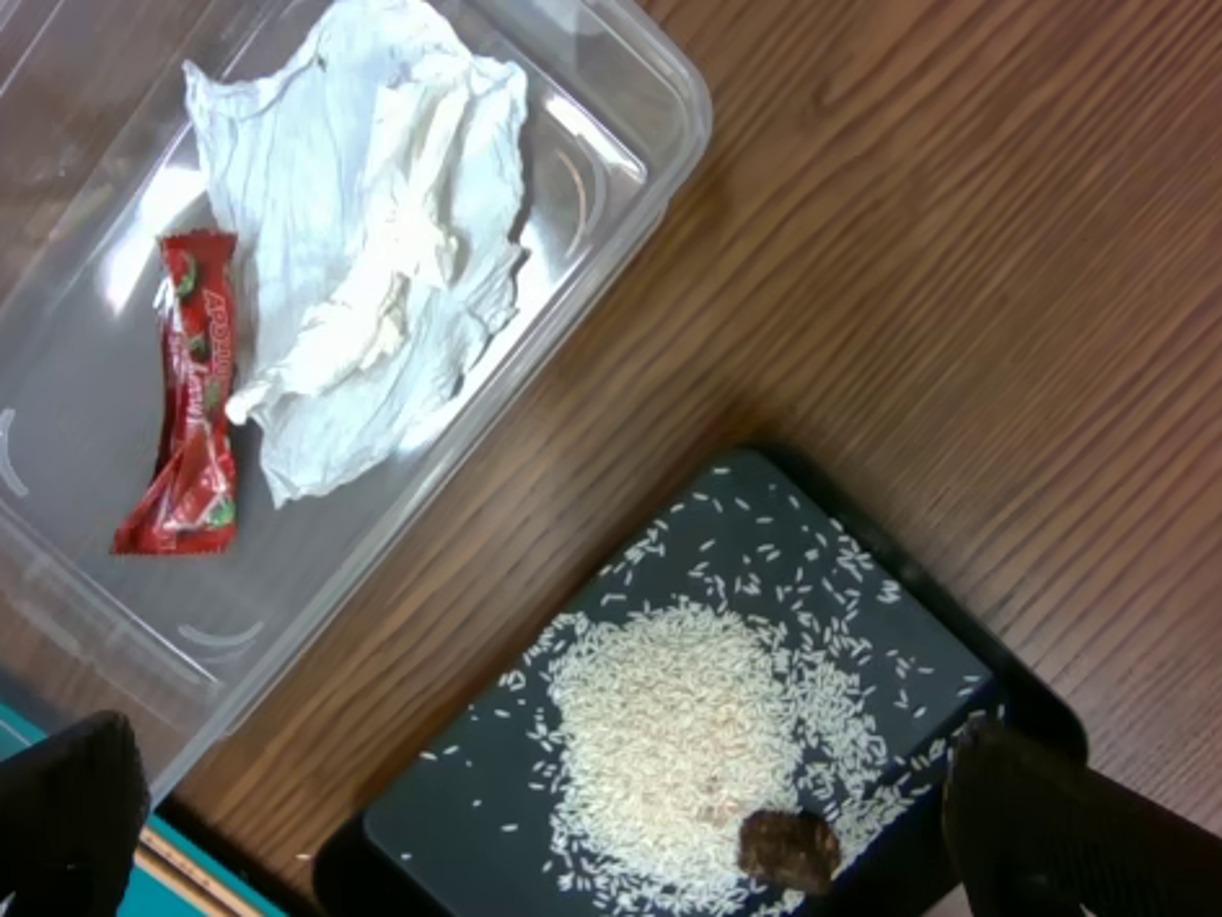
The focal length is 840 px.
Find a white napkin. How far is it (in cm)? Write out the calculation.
Position in the image: (355, 146)
Edge pixels: (239, 258), (513, 221)
Span in pixels = √((513 − 239)² + (258 − 221)²) = 276 px
True span ≈ 11.1 cm
Distance from the camera = focal length × true span / span in pixels = 840 × 11.1 / 276 = 33.8 cm
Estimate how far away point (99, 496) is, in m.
0.367
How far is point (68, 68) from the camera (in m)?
0.322
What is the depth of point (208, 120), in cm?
32.3
